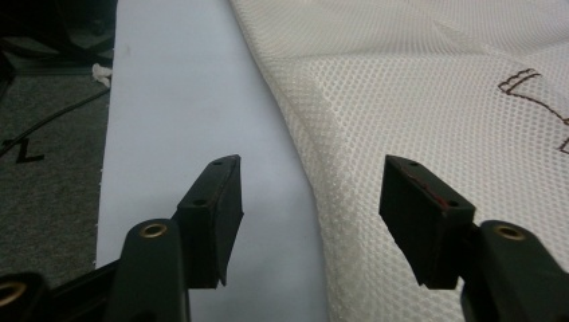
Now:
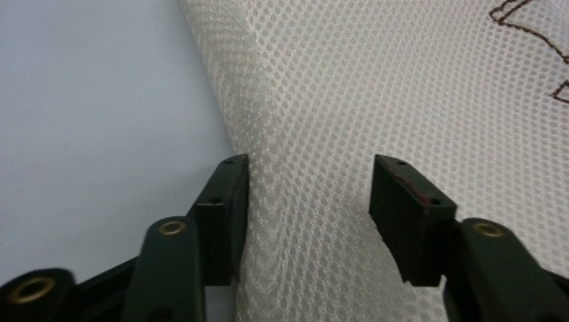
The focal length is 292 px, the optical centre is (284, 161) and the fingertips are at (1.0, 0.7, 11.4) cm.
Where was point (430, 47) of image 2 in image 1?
[454, 110]
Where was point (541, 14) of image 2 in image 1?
[540, 87]
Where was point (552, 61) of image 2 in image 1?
[554, 122]
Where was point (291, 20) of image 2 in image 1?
[351, 90]
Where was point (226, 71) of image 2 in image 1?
[300, 118]
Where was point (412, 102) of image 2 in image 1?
[445, 151]
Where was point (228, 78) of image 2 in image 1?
[303, 123]
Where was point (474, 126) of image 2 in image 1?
[498, 171]
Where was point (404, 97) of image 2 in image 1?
[439, 147]
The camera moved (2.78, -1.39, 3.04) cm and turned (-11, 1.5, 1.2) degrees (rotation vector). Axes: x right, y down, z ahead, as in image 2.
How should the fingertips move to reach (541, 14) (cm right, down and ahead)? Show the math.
Same point in image 1: (540, 87)
Lens distortion: small
Corrected for the turn = (540, 87) rotated by (11, -1.5, -1.2) degrees = (542, 20)
Shift in y = 20 - 14 = 6 px, too small to triangulate
Estimated depth ≈ 16.5 cm
Right of the camera = (x - centre x) × depth / focal length = (541 - 284) × 16.5 / 292 = 14.5 cm
Down from the camera = (y - centre y) × depth / focal length = (14 - 161) × 16.5 / 292 = -8.3 cm
From the fingertips = (right, down, depth) - fingertips = (14.5, -8.3, 16.5) - (1.0, 0.7, 11.4) = (13.5, -9.0, 5.1) cm
If I closed now, would that point be between the fingertips? no
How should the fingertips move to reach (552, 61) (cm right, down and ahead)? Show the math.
Same point in image 1: (554, 122)
Lens distortion: small
Corrected for the turn = (554, 122) rotated by (11, -1.5, -1.2) degrees = (551, 59)
Shift in y = 59 - 61 = -2 px, too small to triangulate
Estimated depth ≈ 15.8 cm
Right of the camera = (x - centre x) × depth / focal length = (552 - 284) × 15.8 / 292 = 14.5 cm
Down from the camera = (y - centre y) × depth / focal length = (61 - 161) × 15.8 / 292 = -5.4 cm
From the fingertips = (right, down, depth) - fingertips = (14.5, -5.4, 15.8) - (1.0, 0.7, 11.4) = (13.5, -6.1, 4.4) cm
If I closed now, would that point be between the fingertips? no
